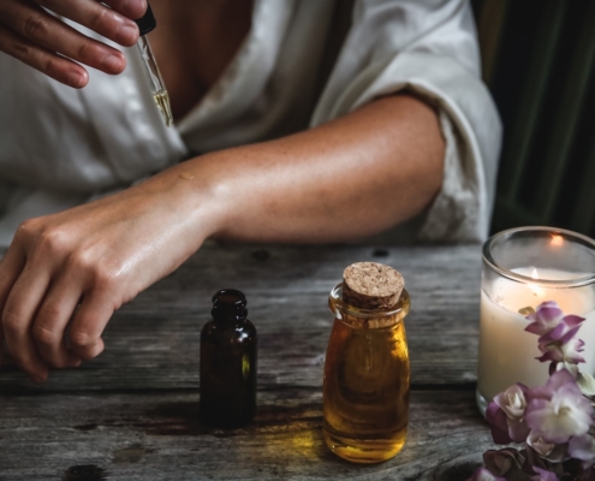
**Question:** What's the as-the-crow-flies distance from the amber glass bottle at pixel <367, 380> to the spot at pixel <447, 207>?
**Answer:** Roughly 27.6 cm in a straight line.

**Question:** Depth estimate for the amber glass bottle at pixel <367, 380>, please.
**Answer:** Its depth is about 64.0 cm.

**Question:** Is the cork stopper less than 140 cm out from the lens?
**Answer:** Yes.

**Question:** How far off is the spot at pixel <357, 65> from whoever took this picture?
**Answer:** It's 93.8 cm away.

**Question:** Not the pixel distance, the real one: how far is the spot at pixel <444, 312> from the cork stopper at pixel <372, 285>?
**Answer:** Best guess: 17.0 cm.

